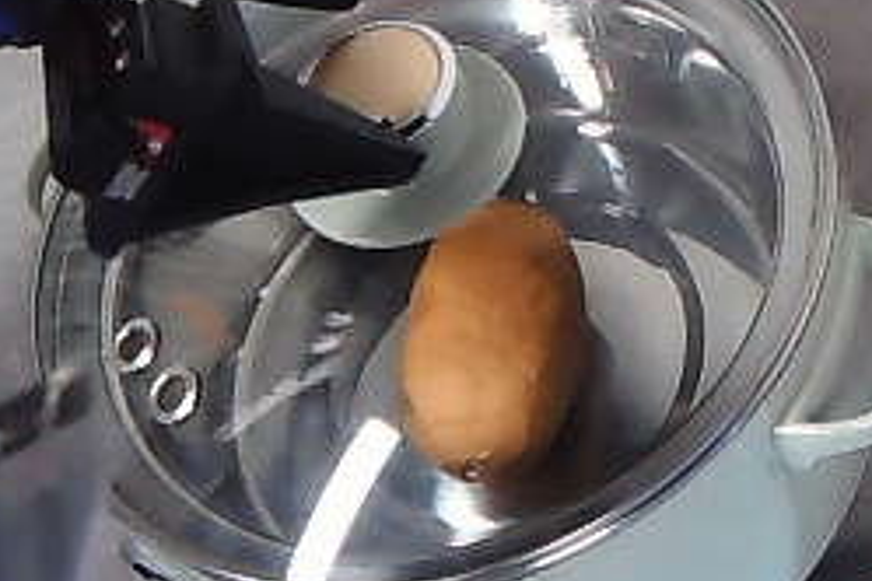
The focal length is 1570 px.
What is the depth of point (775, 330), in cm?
42.6
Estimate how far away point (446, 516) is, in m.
0.505
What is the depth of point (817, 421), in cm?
42.9
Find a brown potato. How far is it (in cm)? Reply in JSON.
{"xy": [499, 309], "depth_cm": 47.5}
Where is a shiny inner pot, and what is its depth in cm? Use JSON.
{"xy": [239, 341], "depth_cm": 54.4}
